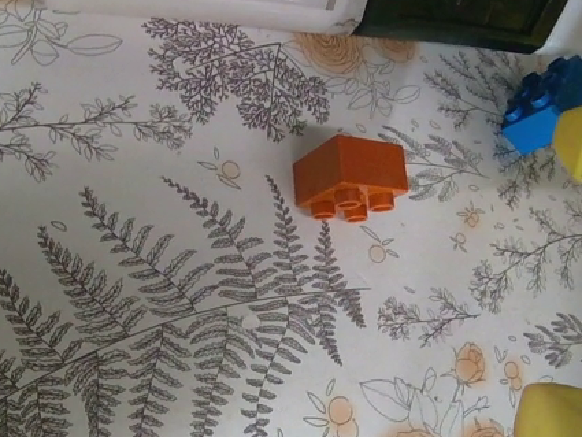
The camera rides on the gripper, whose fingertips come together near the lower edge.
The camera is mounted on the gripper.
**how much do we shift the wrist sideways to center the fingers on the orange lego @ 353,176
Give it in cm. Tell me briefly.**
Estimate: 3.9 centimeters to the right.

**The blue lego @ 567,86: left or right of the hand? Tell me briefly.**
Right for the blue lego @ 567,86.

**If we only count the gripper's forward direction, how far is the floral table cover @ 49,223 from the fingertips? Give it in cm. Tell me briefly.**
Approximately 8.5 centimeters.

